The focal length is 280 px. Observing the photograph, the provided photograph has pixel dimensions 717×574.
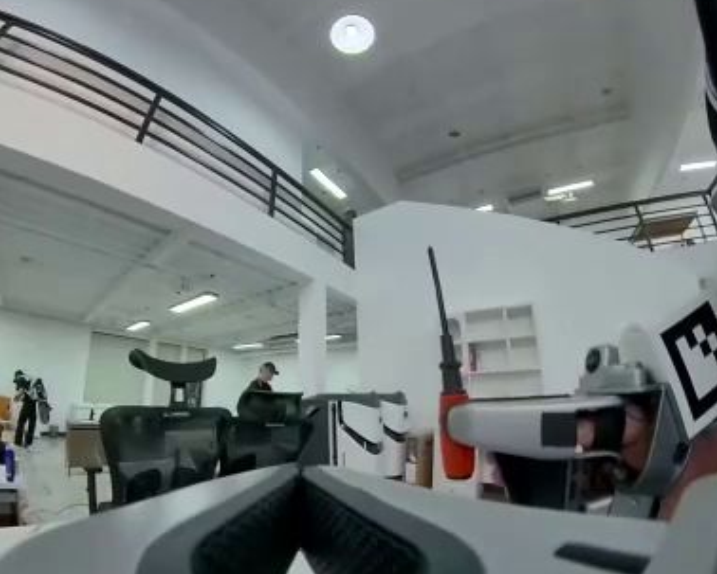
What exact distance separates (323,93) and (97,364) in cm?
618.1

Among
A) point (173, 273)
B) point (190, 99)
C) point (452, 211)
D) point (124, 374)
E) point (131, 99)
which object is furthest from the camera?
point (124, 374)

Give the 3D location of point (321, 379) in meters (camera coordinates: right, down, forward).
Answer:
(-0.375, 0.985, 2.911)

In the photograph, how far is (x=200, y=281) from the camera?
3469 mm

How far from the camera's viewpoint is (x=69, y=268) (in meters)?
2.528

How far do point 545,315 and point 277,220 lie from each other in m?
2.826

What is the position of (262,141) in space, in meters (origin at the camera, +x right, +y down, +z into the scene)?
(-1.123, -1.866, 3.329)

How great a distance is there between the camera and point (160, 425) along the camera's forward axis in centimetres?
79.0

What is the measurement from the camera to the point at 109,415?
2.156 ft

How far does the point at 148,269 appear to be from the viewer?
2796 millimetres

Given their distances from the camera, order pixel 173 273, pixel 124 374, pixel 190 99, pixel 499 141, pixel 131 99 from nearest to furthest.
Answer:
1. pixel 131 99
2. pixel 190 99
3. pixel 173 273
4. pixel 124 374
5. pixel 499 141

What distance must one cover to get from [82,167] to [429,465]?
3.557m

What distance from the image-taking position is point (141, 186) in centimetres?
164.4

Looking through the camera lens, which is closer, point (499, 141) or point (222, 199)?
point (222, 199)

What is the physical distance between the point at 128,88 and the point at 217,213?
53.95 inches

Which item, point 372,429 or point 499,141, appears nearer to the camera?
point 372,429

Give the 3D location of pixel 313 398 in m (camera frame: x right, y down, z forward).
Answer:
(-0.351, 0.925, 2.226)

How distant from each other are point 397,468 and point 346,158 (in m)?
4.503

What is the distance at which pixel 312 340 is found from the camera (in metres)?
3.010

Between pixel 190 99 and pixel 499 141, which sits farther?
pixel 499 141

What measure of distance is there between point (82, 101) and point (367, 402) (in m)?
3.321

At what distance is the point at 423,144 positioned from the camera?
5678 millimetres

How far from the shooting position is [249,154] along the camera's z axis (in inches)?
118.29
